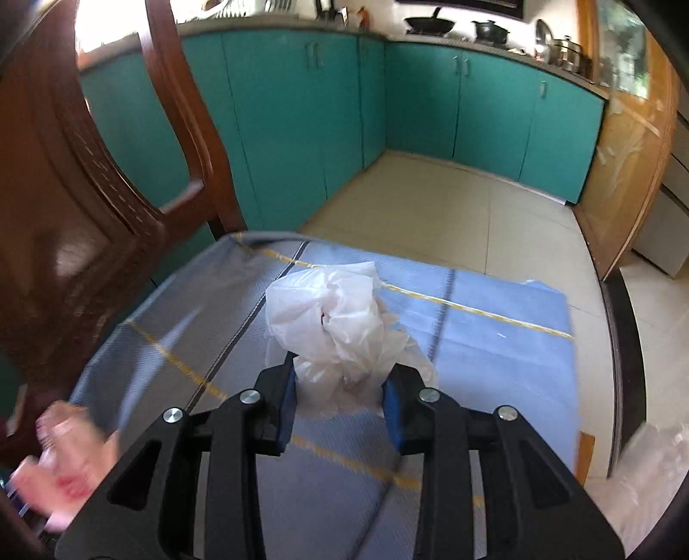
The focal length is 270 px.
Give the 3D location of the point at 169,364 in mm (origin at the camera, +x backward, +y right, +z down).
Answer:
(-211, -167, 82)

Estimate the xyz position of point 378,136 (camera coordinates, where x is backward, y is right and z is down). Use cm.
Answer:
(-134.4, 21.5, -81.7)

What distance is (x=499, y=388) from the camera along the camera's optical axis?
169 millimetres

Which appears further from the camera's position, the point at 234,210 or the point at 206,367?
the point at 234,210

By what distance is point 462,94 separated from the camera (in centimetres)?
105.5

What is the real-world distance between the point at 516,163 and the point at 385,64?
3.052 ft

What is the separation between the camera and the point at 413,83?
1133 mm

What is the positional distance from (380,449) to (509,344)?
140mm

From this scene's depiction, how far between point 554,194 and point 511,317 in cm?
156.3

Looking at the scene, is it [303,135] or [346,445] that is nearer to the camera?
[346,445]

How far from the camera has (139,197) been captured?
0.584ft

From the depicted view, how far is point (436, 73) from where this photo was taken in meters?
1.030

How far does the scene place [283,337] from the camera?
10.1 cm

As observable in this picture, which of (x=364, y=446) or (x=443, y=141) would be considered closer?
(x=364, y=446)

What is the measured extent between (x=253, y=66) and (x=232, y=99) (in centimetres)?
11.8

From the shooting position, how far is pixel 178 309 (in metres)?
0.244

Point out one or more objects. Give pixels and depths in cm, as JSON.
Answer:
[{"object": "tiled floor", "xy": [431, 207], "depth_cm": 111.4}, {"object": "crumpled white plastic bag", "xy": [336, 319], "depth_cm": 9.6}]

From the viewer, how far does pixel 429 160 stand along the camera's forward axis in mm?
1437
